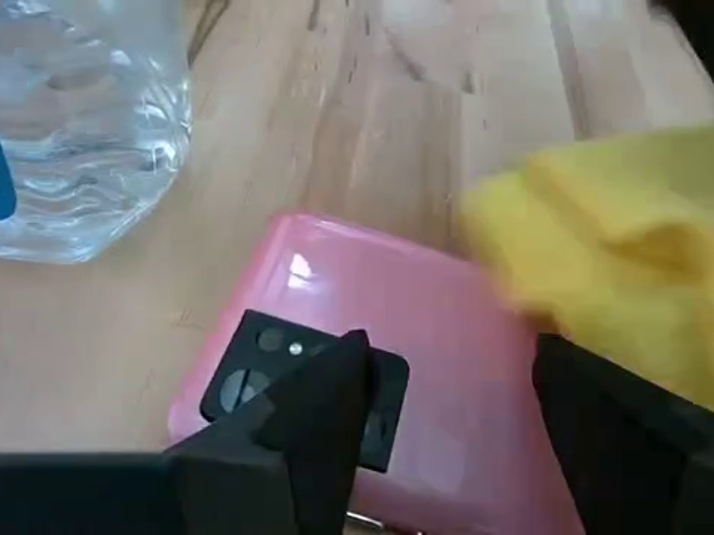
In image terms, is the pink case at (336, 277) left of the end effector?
yes
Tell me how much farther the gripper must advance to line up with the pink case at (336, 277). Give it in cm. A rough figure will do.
2
